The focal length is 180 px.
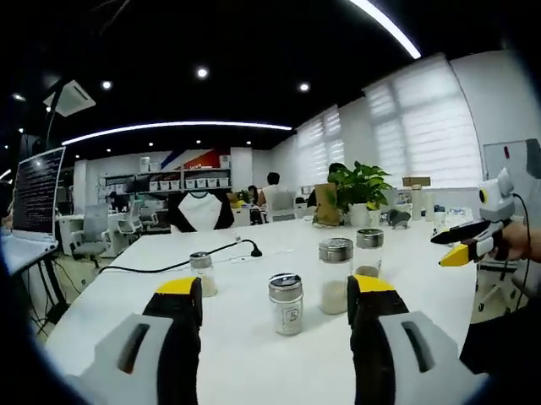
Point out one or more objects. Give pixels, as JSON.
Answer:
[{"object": "black cable", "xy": [176, 266]}]

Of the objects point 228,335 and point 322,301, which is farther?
point 322,301

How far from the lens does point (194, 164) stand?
4.756 m

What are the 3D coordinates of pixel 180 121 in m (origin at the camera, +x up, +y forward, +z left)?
(1.598, 2.996, 1.962)

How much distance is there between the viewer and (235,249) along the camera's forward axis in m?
0.638

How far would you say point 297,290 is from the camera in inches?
7.89

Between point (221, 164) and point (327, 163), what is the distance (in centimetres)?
303.1

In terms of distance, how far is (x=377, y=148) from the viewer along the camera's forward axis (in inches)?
91.67

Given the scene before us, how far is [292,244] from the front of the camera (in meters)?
0.685

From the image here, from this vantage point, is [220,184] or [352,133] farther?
[220,184]

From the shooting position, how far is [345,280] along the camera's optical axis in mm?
232

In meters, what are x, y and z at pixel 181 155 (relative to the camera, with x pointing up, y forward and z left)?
(1.316, 4.617, 2.821)

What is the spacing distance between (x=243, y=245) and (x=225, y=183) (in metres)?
4.480

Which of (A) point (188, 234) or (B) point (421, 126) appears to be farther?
(B) point (421, 126)

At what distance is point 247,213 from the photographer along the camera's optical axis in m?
2.894

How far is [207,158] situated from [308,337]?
5388mm

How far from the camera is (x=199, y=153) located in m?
4.832

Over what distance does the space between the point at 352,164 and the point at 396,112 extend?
1205mm
